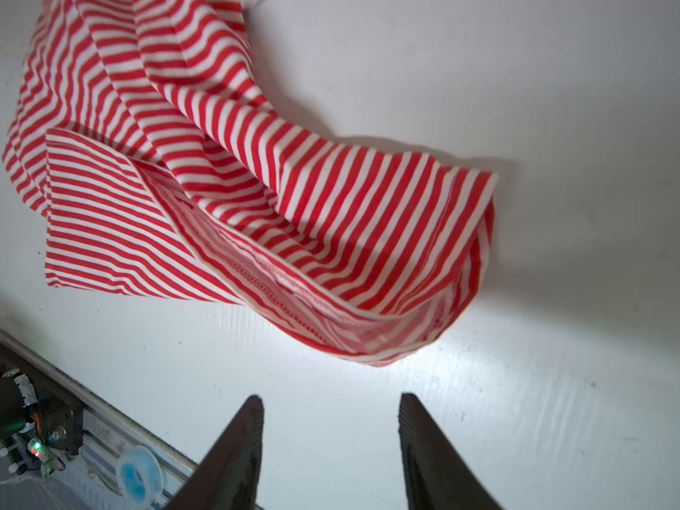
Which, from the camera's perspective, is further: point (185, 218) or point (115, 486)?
point (115, 486)

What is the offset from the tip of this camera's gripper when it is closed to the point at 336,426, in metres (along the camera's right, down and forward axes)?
(0.002, 0.058, 0.098)

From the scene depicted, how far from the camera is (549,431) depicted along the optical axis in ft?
0.502

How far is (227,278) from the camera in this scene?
0.170 meters

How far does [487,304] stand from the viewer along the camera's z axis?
0.156 metres

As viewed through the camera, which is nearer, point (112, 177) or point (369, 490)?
point (369, 490)

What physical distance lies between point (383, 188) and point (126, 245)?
0.213 meters

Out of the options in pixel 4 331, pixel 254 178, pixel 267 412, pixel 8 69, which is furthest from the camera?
pixel 4 331

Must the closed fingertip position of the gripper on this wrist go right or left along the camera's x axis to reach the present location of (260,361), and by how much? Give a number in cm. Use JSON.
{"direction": "left", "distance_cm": 5.5}

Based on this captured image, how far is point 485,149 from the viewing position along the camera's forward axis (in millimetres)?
147

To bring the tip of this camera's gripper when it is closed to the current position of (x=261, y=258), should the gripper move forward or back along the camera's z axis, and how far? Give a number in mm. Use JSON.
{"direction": "forward", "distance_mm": 64}

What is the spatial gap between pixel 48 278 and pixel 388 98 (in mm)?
335

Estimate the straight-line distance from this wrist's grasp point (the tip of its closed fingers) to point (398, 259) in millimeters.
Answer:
83

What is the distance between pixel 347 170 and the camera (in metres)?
0.155

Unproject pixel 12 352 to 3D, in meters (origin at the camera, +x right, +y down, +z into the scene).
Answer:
(-0.428, 0.119, 0.350)

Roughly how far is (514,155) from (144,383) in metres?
0.330

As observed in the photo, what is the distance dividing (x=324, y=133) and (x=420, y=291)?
0.337 ft

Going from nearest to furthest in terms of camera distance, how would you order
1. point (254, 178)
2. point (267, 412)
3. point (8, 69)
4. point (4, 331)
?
point (254, 178) → point (267, 412) → point (8, 69) → point (4, 331)

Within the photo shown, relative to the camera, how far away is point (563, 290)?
144mm

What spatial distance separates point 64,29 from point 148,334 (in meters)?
0.244

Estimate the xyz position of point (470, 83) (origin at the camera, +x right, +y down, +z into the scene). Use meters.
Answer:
(0.065, -0.080, 0.146)

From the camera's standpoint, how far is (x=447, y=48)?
0.483ft

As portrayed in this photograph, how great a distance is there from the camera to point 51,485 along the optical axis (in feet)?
1.151

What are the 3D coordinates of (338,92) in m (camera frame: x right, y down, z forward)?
(-0.002, -0.089, 0.167)

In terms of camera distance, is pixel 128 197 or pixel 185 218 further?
pixel 128 197

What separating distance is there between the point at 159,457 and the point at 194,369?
0.113 meters

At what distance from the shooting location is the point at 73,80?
0.219 meters
